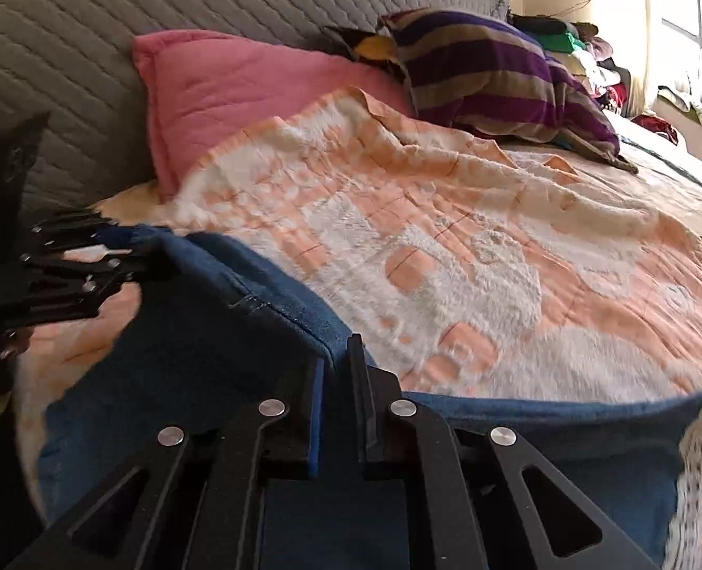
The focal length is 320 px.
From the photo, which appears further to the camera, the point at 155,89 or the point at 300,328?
the point at 155,89

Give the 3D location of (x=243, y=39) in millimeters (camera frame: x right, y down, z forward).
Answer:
(-192, -450, 441)

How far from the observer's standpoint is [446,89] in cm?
46.3

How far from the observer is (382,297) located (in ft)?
0.910

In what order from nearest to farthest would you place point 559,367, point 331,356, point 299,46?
point 331,356, point 559,367, point 299,46

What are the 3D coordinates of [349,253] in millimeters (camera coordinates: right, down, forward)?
(-1, -31, 321)

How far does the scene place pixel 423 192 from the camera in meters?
0.399

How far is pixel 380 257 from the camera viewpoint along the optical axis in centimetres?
31.5

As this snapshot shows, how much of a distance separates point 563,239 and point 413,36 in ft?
1.444

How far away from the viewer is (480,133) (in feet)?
1.612

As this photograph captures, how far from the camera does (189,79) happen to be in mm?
385

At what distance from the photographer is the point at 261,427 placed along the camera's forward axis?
0.227ft

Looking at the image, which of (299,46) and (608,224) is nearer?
(608,224)

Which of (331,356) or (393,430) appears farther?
(331,356)

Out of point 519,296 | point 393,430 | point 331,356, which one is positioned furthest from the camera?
point 519,296

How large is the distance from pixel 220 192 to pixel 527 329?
1.226ft

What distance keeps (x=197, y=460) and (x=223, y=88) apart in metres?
0.505

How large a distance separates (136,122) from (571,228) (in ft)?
2.239

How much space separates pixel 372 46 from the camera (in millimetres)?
552

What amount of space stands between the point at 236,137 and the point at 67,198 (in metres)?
0.333

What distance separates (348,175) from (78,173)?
0.459 metres

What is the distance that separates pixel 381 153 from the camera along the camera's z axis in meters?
0.441

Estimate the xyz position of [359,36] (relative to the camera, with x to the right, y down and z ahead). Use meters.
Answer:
(0.028, -0.551, 0.564)
